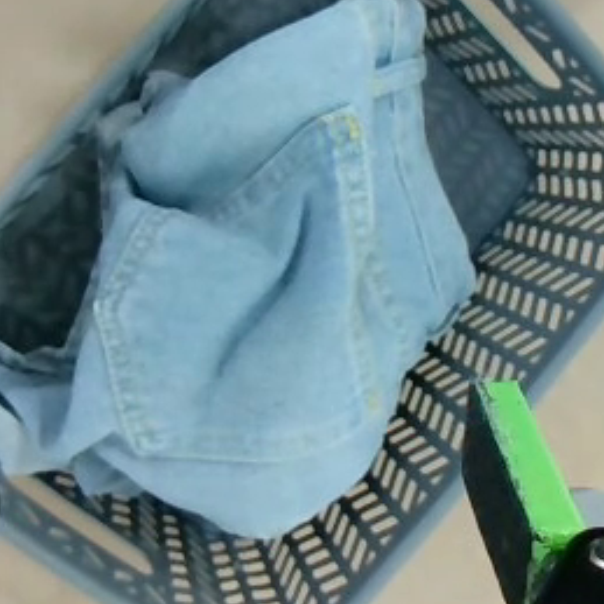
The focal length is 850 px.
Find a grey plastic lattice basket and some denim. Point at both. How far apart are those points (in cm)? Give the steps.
Grey plastic lattice basket: at (560, 178), depth ~ 44.3 cm
Denim: at (285, 260), depth ~ 30.7 cm
Difference in the image plane ~ 13.4 cm
Depth difference = 44.3 - 30.7 = 13.6 cm
Total distance = sqrt(difference in the image plane**2 + depth difference**2) = sqrt(13.4**2 + 13.6**2) = 19.1 cm
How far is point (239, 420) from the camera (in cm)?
30.3
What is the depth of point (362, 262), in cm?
30.2
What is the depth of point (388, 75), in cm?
35.2
